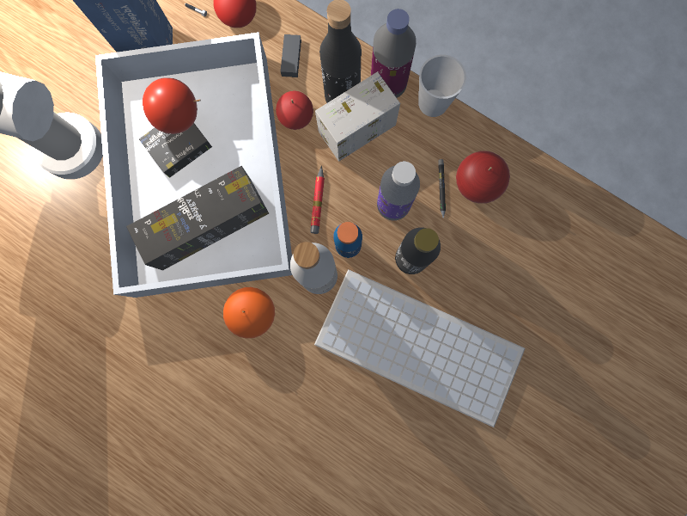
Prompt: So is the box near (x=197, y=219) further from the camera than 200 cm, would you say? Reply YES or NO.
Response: NO

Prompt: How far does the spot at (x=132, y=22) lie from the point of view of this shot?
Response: 74.5 cm

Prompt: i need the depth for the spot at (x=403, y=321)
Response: 78.9 cm

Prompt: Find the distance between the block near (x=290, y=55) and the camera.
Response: 85.5 cm

